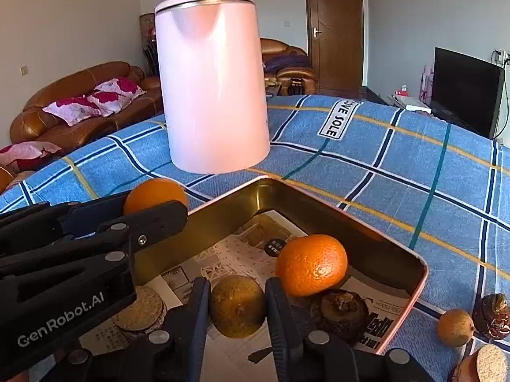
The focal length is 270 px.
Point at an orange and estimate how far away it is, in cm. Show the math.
Position in the image: (311, 262)
Endpoints: (299, 237), (322, 290)
Apparent span = sqrt((322 - 299)^2 + (290 - 237)^2) = 58 px
Real span: about 3.5 cm
Depth = focal length * real span / apparent span = 270 * 3.5 / 58 = 16.3 cm
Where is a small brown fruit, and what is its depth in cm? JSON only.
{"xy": [456, 326], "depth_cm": 11.8}
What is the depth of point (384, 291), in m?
0.164
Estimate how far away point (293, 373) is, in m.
0.065
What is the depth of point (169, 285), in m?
0.192
